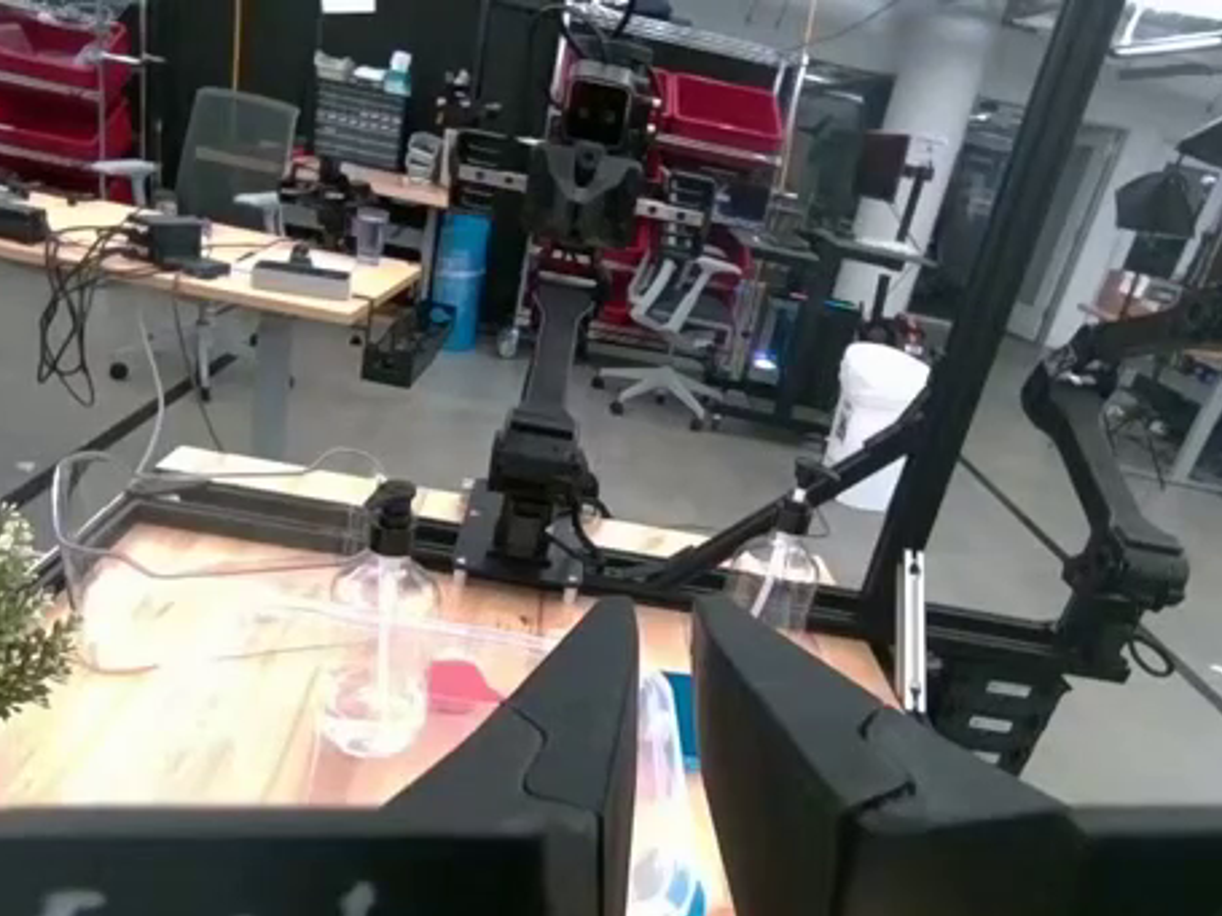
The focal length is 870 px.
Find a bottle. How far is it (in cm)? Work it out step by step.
Location: (353, 710)
Edge pixels: (367, 755), (399, 483)
Span in pixels = sqrt((399 - 367)**2 + (755 - 483)**2) = 274 px
Real span ~ 19.1 cm
Distance from the camera = focal length * real span / span in pixels = 870 * 19.1 / 274 = 60.6 cm
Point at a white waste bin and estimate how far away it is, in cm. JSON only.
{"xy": [884, 374], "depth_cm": 346.3}
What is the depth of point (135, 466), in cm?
270.5
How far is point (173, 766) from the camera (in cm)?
55.2
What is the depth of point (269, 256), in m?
2.148
